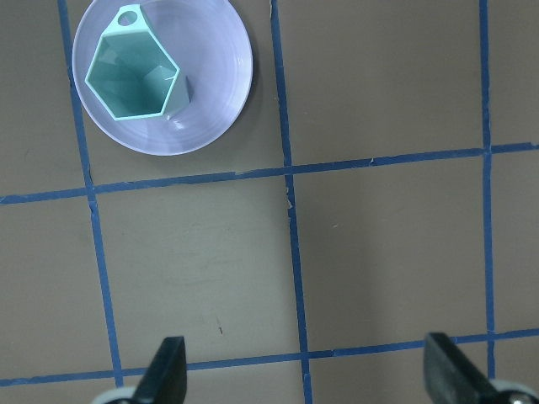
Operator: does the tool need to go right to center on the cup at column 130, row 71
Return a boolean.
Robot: false
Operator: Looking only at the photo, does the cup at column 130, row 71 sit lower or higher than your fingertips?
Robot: higher
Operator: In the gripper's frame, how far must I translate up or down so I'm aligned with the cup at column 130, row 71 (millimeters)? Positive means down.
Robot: -173
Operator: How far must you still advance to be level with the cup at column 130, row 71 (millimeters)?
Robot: 288
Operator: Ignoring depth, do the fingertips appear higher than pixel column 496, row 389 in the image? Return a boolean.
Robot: true
